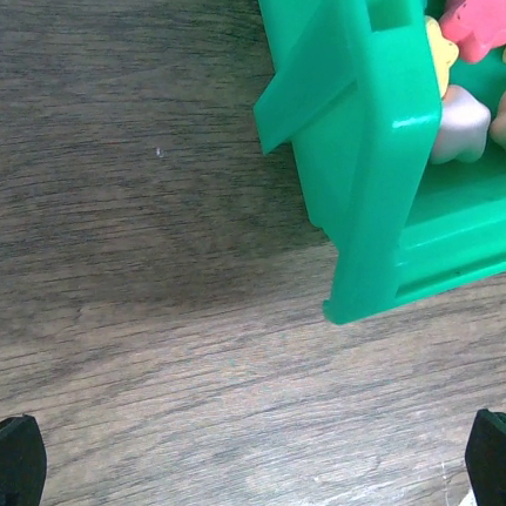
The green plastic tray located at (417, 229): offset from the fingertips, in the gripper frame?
right by 3.7 cm, up by 3.7 cm and forward by 2.9 cm

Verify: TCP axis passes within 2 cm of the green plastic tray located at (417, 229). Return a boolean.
false

